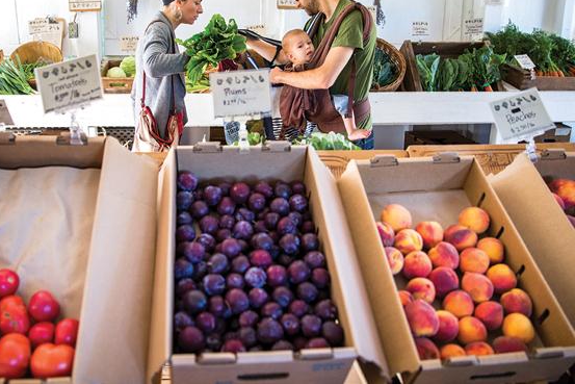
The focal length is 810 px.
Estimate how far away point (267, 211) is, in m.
2.44
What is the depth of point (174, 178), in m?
2.45
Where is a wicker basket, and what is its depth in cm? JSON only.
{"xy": [395, 60], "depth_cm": 439.8}
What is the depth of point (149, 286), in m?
2.29
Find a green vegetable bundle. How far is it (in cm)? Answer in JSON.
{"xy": [211, 47], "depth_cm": 328.9}
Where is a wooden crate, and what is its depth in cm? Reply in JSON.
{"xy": [436, 49], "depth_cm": 460.7}
